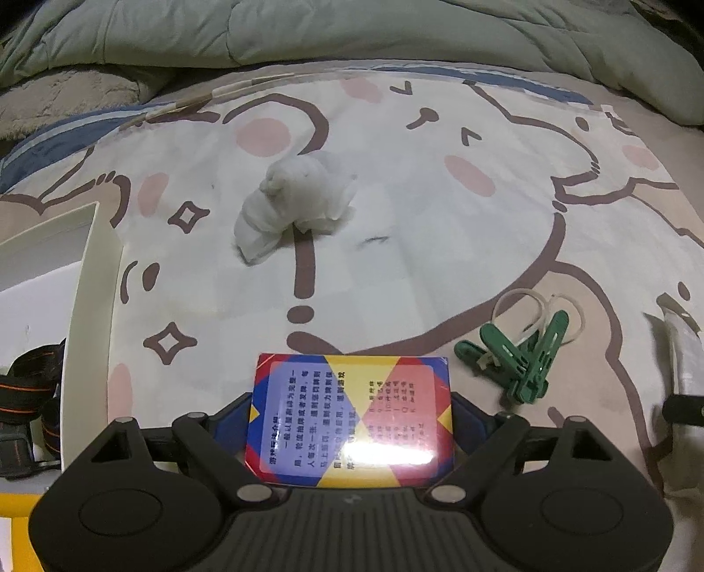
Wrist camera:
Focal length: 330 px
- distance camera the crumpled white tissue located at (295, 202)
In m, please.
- About 0.173 metres from the camera.
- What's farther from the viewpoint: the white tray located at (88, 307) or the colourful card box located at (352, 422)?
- The white tray is farther.
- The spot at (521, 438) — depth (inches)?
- It's about 3.2 inches away.
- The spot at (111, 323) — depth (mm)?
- 181 millimetres.
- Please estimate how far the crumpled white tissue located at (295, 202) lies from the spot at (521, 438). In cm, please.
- It comes to 15.7 centimetres.
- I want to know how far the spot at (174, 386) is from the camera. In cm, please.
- Close to 16.1 centimetres.
